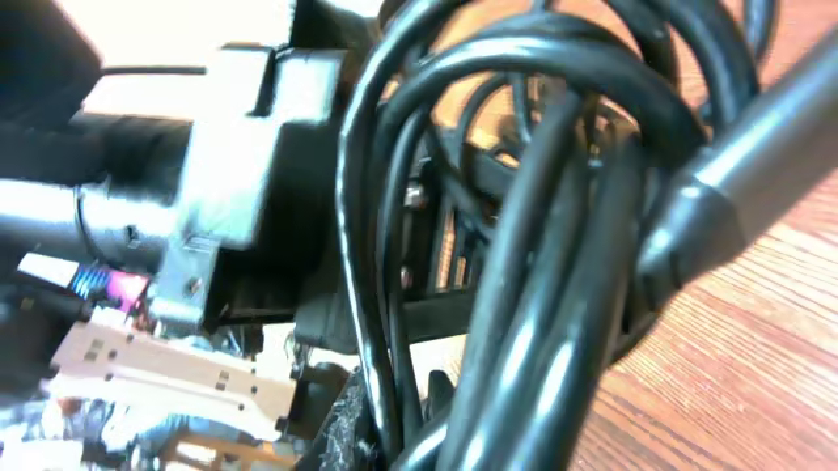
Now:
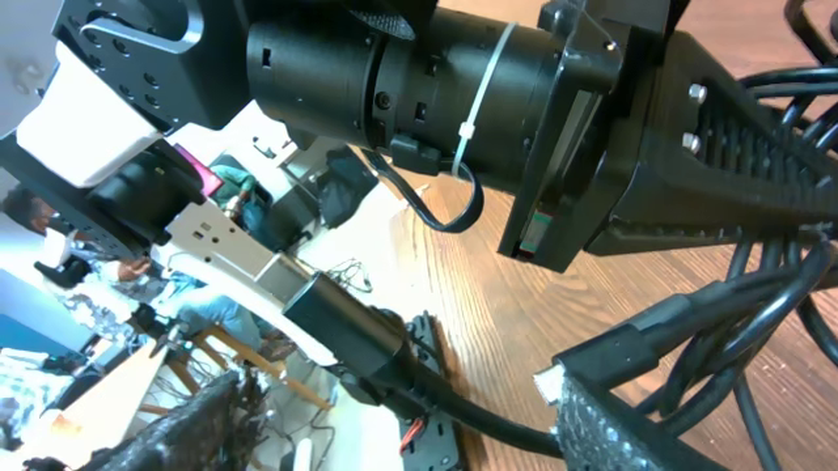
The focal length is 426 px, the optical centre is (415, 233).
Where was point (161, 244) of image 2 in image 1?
[50, 377]
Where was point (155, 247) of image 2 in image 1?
[44, 383]
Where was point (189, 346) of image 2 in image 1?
[157, 464]
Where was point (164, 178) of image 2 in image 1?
[36, 307]
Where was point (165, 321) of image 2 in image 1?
[122, 446]
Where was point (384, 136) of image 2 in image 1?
moved
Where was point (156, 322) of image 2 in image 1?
[110, 453]
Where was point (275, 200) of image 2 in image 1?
hidden
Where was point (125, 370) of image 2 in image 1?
out of view
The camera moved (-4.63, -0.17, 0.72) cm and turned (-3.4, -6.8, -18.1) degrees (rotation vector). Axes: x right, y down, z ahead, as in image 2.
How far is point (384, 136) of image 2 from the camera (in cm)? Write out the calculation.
Same point in image 1: it moved, so can't triangulate
Depth by eye: about 14.7 cm
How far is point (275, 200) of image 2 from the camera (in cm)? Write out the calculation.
Same point in image 1: hidden, so can't triangulate
Depth by eye: about 368.4 cm
